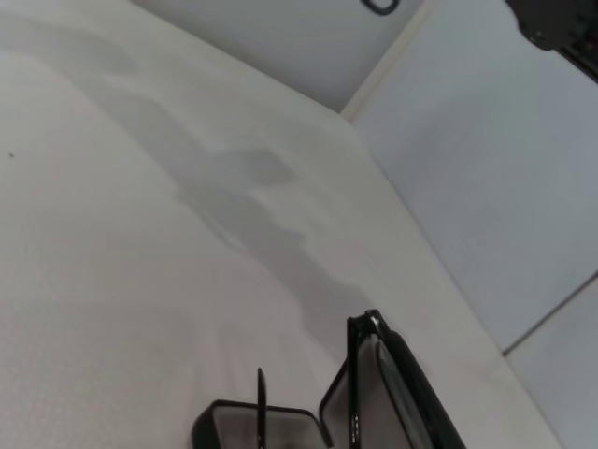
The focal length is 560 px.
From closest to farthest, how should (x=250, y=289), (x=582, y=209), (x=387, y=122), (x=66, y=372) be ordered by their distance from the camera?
(x=66, y=372)
(x=250, y=289)
(x=582, y=209)
(x=387, y=122)

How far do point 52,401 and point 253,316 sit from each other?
0.377 ft

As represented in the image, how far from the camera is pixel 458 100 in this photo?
0.544m

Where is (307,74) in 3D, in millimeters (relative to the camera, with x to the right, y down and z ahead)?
(3, -172, 644)

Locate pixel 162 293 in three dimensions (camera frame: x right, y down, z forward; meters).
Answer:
(-0.066, 0.031, 0.263)

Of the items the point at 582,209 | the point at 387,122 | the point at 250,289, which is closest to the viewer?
the point at 250,289

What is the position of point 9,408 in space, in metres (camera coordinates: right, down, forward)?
(-0.095, 0.058, 0.183)

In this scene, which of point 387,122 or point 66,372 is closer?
point 66,372

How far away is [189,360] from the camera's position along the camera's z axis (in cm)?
24.3

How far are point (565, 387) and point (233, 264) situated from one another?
262mm

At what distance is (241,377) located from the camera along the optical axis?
0.255 meters

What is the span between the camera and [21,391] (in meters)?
0.189

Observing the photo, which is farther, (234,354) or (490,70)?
(490,70)

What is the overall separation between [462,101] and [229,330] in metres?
0.367

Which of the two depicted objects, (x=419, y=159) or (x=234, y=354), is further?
(x=419, y=159)

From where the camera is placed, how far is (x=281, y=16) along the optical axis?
1.905 ft

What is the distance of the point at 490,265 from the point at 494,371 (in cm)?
9.2

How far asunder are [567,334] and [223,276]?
266mm

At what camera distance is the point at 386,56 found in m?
0.643

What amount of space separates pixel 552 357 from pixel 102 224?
1.081 feet

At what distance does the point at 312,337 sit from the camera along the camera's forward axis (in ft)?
1.017

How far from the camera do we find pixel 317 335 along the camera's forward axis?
314 millimetres

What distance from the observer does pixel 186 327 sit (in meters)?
0.256
